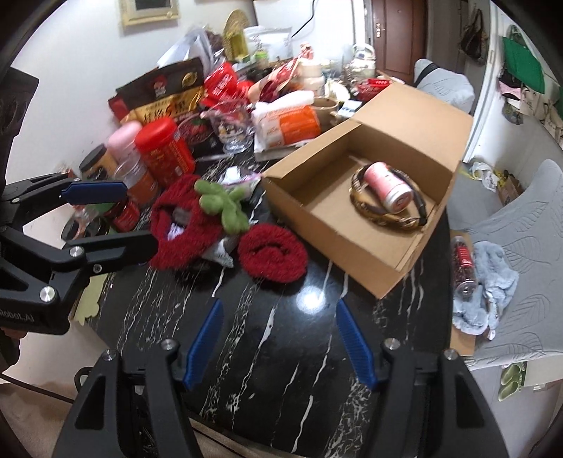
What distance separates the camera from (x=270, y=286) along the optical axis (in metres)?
0.302

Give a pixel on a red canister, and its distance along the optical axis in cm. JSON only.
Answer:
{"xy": [165, 152], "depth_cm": 38.4}

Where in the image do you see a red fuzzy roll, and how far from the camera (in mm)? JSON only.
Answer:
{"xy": [273, 254], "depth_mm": 289}

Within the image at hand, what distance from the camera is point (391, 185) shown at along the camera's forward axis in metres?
0.302

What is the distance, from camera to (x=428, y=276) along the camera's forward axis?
10.28 inches

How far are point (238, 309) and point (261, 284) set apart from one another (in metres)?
0.050

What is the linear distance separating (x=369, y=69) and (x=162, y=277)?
3.250ft

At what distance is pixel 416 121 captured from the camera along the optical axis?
1.036 feet

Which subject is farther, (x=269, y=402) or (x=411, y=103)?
(x=411, y=103)

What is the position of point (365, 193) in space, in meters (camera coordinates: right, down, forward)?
(0.152, -0.083, 0.353)

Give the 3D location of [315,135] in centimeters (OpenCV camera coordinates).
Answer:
(8.3, -23.4, 43.7)

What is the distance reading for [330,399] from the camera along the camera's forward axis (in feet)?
0.681

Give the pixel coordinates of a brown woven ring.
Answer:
(373, 215)

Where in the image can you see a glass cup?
[234, 129]

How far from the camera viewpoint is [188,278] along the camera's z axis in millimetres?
330

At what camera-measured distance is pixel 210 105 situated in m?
0.430

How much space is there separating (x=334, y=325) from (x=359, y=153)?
1.135 ft

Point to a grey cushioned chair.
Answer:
(521, 268)

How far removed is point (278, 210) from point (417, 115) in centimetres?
35.3

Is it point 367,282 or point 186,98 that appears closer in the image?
point 367,282

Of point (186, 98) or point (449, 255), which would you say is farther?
point (186, 98)

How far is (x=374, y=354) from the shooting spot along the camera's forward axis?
0.228 ft

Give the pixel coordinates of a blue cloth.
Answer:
[493,282]
